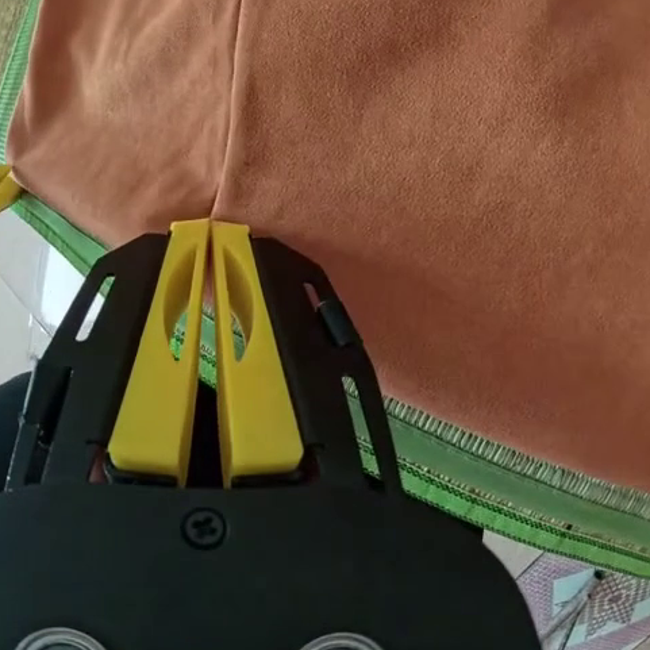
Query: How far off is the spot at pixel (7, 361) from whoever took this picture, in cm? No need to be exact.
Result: The camera is 177cm from the spot at pixel (7, 361).
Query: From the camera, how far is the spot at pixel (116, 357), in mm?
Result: The camera is 70mm from the spot at pixel (116, 357).
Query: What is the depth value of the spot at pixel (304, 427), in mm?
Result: Its depth is about 73mm.
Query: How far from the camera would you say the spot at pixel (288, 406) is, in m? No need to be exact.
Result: Roughly 0.08m from the viewpoint.
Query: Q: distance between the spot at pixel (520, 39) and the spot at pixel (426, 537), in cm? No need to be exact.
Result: The distance is about 15cm.
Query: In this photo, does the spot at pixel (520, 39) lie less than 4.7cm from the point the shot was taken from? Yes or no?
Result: no
